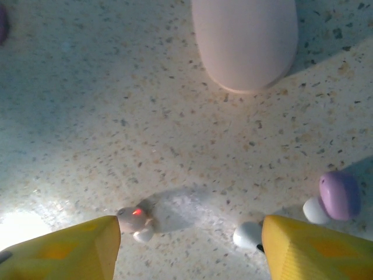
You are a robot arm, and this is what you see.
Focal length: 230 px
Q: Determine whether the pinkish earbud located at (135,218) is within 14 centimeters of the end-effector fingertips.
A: yes
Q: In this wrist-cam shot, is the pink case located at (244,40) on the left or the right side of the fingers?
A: right
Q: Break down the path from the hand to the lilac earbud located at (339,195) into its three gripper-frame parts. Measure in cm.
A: right by 6.2 centimeters / up by 1.0 centimeters / forward by 0.7 centimeters
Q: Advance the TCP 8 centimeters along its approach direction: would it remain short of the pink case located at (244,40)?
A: no
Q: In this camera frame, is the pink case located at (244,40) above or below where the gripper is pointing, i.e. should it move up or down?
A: up
